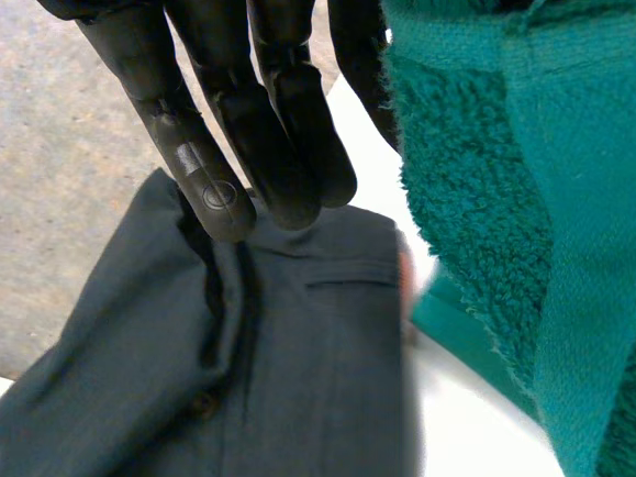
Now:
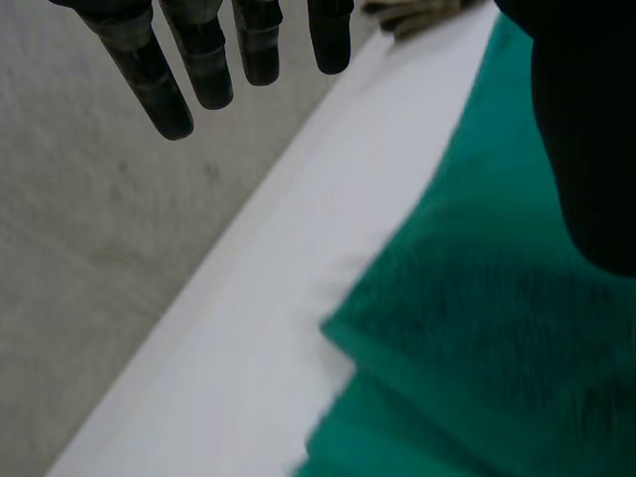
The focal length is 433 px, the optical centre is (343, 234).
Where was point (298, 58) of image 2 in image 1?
out of view
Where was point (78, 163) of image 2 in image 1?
out of view
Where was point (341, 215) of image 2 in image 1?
out of view
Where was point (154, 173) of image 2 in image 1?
out of view
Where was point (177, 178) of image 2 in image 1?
out of view
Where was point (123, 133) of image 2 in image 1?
out of view
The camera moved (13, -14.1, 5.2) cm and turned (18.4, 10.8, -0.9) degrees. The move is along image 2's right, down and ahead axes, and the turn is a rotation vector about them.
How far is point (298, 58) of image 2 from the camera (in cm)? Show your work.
Match in image 1: out of view, so can't triangulate
Estimated depth ≈ 75.7 cm
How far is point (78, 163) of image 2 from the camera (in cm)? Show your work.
Match in image 1: out of view, so can't triangulate
Estimated depth ≈ 56.2 cm
